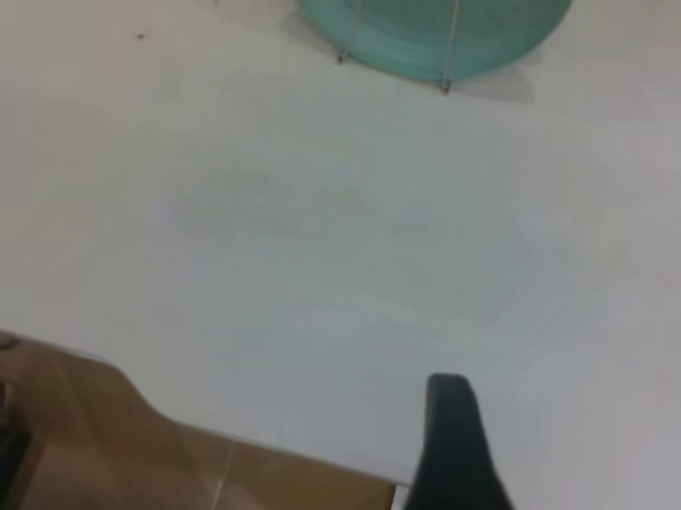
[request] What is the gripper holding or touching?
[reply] Nothing that can be seen
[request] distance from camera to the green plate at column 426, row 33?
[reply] The depth is 496 millimeters.
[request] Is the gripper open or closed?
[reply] It's not possible to tell, because only one dark finger-like part shows at the bottom edge.
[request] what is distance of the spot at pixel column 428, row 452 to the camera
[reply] It's about 97 millimeters away.
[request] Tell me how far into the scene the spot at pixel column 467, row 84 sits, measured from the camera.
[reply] That's 505 millimeters.
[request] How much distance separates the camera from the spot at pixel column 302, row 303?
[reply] Its depth is about 430 millimeters.
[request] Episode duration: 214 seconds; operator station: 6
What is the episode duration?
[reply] 214 seconds
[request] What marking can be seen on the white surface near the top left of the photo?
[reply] There is a small dark speck on the white surface.
